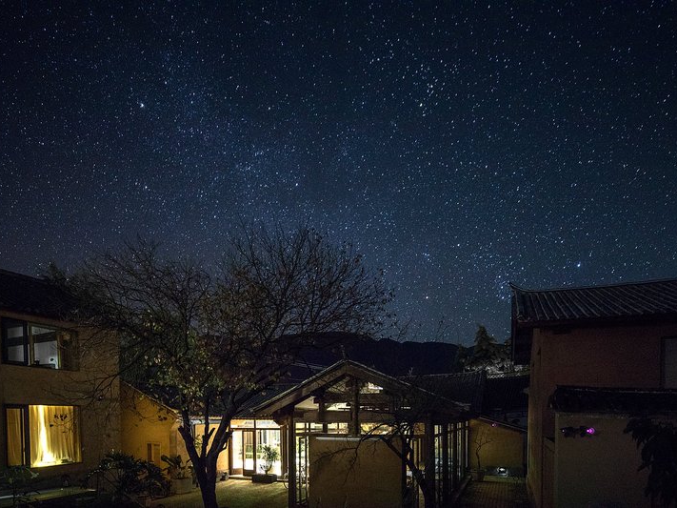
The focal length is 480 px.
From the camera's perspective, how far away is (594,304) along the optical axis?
13.5 metres

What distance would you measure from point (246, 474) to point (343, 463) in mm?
9279

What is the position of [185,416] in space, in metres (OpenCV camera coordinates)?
(-3.62, 3.84, 11.49)

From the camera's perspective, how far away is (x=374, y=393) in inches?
544

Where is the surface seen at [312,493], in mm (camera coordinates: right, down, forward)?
(-791, 7415, 14924)

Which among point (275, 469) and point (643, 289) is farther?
point (275, 469)

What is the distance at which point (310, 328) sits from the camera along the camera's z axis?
12.0 m

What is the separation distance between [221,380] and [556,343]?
871 cm

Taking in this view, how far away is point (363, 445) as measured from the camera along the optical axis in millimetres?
14731

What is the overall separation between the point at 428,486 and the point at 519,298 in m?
6.43

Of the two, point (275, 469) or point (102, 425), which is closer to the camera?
point (102, 425)

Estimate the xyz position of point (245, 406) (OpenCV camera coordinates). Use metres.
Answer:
(-4.20, 6.88, 21.80)

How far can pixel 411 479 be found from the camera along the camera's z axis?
48.8 feet

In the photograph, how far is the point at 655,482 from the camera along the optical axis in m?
4.88

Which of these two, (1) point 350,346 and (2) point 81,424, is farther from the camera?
(2) point 81,424

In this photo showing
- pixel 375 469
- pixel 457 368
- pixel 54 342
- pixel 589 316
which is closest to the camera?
pixel 589 316

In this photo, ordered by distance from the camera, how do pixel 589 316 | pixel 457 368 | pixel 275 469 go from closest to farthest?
pixel 589 316, pixel 275 469, pixel 457 368

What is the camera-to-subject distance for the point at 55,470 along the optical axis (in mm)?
16006

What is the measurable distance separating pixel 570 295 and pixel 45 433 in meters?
17.9

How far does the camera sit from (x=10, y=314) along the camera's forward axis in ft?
50.5

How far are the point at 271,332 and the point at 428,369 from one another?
5.22 meters

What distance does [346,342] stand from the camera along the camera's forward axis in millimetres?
12428

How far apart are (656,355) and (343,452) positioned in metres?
9.02
